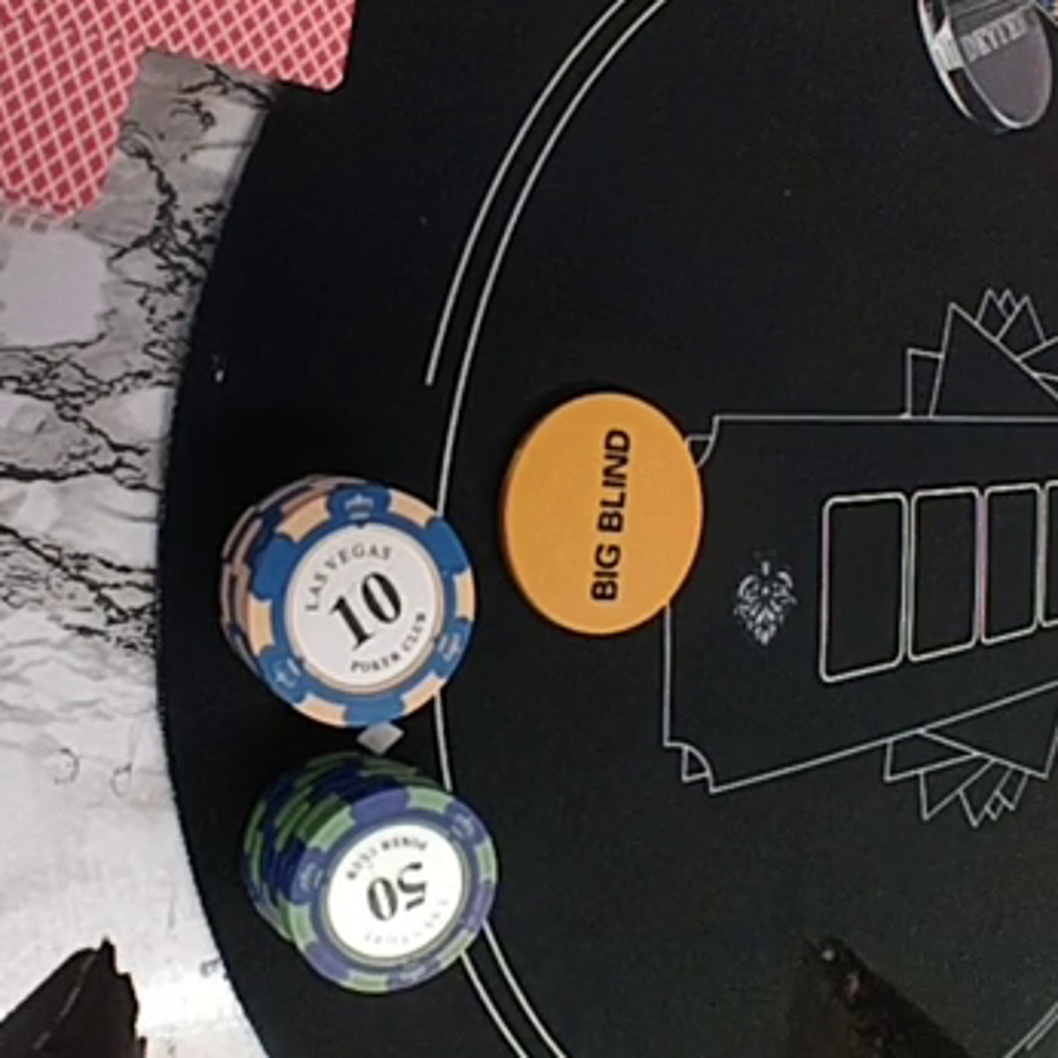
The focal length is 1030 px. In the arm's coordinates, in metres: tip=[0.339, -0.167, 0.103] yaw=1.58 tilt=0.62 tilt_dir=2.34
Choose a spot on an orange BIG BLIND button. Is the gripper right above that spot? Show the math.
Orange BIG BLIND button: pixel (603, 487)
Spot straight below the gripper: (221, 764)
Gap right in the image: about 0.078 m
Gap up in the image: about 0.047 m
Image right, in the arm's axes = (cos(yaw), sin(yaw)) = (cos(1.58), sin(1.58)) = (-0.009, 1.000)
Image up, in the arm's axes = (-sin(yaw), cos(yaw)) = (-1.000, -0.009)
Move = gap right * image right + gap up * image up = 0.078 * (-0.009, 1.000) + 0.047 * (-1.000, -0.009) = (-0.048, 0.078) m
Target = tip + move = (0.339, -0.167) + (-0.048, 0.078) = (0.291, -0.089) m
Length of the move = sqrt((-0.048)^2 + 0.078^2) = 0.092 m
Lined up (within 0.02 m)? 0.092 >= 0.02, so no
